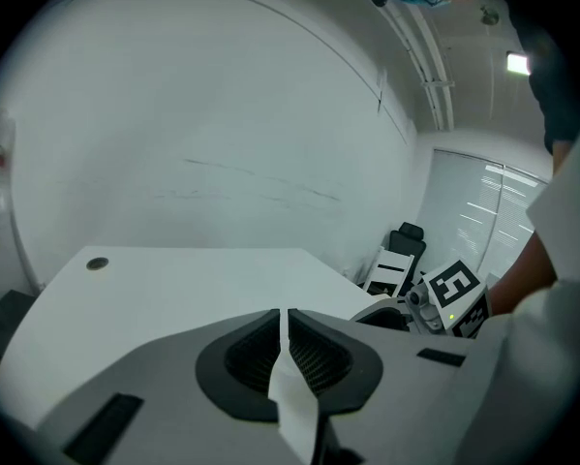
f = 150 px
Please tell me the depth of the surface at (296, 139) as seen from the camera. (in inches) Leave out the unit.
29.2
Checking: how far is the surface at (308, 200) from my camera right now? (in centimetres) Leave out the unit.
92.6
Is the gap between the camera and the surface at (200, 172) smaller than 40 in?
Yes
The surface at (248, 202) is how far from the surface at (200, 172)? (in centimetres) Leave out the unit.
26.8
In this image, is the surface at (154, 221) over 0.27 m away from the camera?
Yes
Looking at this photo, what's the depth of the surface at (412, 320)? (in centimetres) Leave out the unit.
15.0
